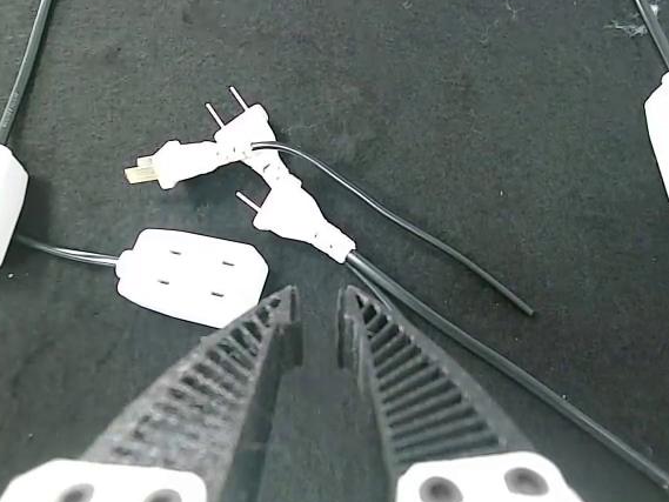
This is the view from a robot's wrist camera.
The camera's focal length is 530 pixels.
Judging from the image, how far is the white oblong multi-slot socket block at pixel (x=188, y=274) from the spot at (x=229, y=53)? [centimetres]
12.0 cm

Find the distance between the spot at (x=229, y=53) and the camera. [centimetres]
25.6 cm

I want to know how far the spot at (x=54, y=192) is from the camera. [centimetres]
23.7 cm

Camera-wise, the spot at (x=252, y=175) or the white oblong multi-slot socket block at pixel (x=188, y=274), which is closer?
The white oblong multi-slot socket block at pixel (x=188, y=274)

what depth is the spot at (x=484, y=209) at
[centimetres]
21.7 cm

